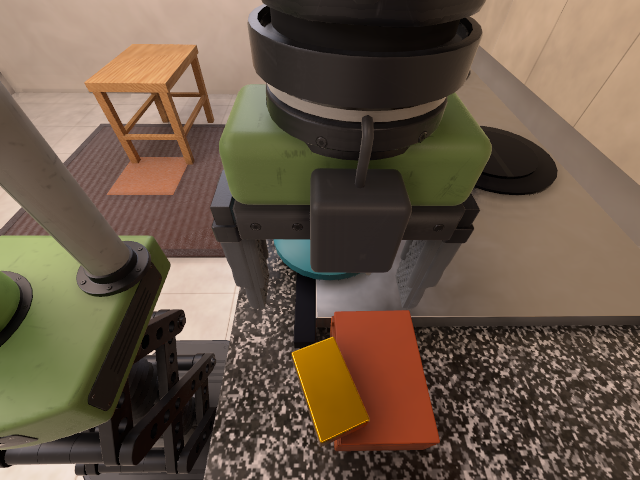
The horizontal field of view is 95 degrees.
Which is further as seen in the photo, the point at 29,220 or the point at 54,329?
the point at 29,220

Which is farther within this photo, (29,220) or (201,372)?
(29,220)

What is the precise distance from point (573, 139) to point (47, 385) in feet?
5.258

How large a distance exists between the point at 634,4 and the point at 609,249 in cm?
64.3

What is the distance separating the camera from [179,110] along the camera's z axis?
9.134 feet

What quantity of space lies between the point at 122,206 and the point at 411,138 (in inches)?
87.60

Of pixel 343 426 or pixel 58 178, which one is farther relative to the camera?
pixel 58 178

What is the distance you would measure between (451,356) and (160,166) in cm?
232.9

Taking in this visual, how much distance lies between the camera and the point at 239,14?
2524mm

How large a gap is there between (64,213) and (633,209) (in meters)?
1.392

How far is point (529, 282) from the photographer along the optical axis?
44.0cm

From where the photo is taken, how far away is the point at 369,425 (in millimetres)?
291

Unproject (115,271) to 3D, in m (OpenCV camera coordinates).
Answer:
(-0.263, 0.041, 0.377)

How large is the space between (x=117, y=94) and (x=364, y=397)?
3.789m

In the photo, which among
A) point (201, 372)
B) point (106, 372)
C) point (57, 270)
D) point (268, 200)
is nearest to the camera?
point (268, 200)

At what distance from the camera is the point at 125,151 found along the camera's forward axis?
2103mm

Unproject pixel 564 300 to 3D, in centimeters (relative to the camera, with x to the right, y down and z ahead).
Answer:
(35.1, 8.7, 42.1)

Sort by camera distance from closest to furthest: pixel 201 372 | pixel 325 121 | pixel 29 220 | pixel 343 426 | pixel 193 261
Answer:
pixel 325 121, pixel 343 426, pixel 201 372, pixel 193 261, pixel 29 220

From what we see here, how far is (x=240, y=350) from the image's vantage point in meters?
0.397

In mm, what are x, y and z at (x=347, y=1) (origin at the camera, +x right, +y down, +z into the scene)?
(6, -50, 62)

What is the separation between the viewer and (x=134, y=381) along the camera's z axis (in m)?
0.587

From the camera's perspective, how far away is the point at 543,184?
1.902 ft

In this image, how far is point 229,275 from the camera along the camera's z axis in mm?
1576
